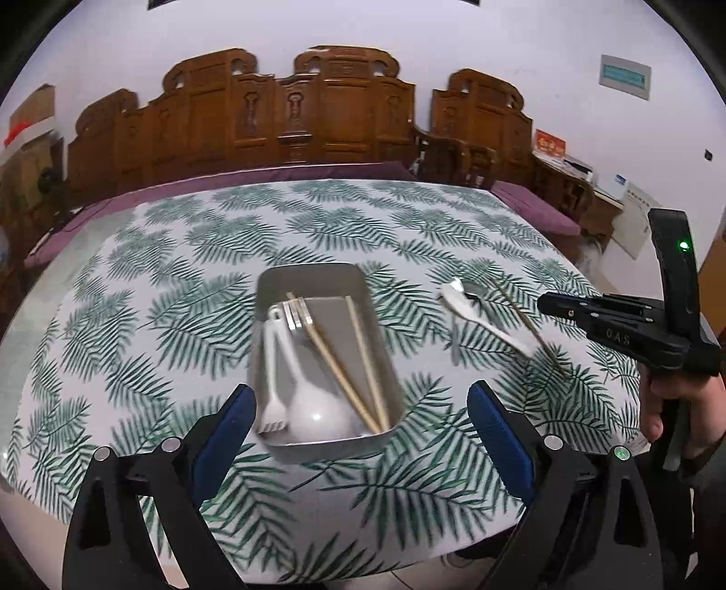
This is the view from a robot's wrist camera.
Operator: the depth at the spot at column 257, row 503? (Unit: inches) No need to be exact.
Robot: 7 inches.
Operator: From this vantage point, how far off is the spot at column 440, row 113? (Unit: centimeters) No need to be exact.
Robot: 119 centimeters.
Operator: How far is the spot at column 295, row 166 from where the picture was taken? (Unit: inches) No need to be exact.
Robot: 46 inches.
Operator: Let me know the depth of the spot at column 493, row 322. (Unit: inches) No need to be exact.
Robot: 14 inches.
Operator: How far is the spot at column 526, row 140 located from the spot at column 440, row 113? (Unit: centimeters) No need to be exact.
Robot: 61 centimeters.
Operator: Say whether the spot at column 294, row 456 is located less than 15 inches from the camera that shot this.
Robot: Yes.
